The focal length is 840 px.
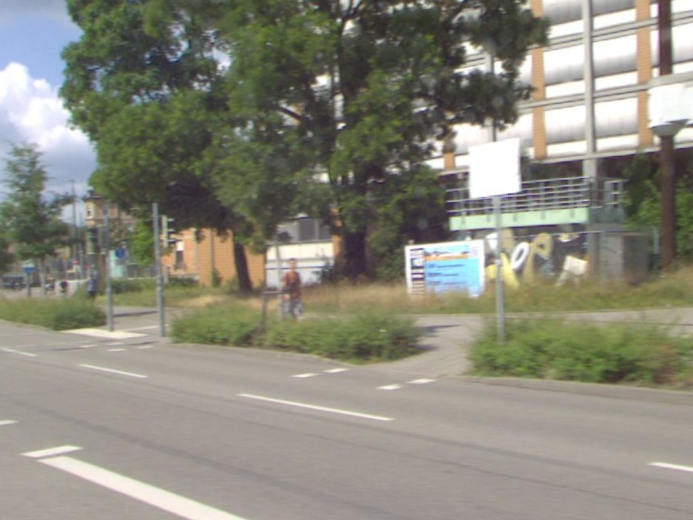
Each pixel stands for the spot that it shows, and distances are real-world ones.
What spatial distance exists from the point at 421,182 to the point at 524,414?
2140cm

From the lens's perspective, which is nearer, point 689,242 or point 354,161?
point 354,161

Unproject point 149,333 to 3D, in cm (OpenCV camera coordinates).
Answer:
(-573, 207, 2448)

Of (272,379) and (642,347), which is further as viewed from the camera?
(272,379)

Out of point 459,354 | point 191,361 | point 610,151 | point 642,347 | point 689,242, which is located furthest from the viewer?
point 610,151

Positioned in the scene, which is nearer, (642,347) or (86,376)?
(642,347)

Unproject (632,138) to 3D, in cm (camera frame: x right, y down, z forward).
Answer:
(1731, -705, 5113)

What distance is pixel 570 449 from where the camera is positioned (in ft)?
24.1

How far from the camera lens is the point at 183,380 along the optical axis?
1312cm

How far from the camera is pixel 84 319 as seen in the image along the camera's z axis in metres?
29.0

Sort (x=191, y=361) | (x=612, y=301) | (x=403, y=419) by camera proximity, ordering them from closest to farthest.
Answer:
(x=403, y=419) < (x=191, y=361) < (x=612, y=301)

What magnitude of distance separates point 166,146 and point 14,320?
982 centimetres

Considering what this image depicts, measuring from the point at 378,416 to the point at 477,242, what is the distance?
16392 mm

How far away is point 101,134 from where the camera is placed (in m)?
33.1

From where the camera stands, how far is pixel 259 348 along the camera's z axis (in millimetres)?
17470

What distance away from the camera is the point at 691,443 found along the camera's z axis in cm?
760

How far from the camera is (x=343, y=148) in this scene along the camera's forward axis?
30.8 m

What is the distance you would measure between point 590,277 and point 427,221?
13793 millimetres

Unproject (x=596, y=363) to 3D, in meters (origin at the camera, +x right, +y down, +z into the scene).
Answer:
(3.29, 1.31, 10.97)

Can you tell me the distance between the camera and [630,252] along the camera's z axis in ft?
79.2

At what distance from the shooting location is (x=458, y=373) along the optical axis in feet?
42.5

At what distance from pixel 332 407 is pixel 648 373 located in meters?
4.03

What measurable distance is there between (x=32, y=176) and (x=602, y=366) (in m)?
27.9
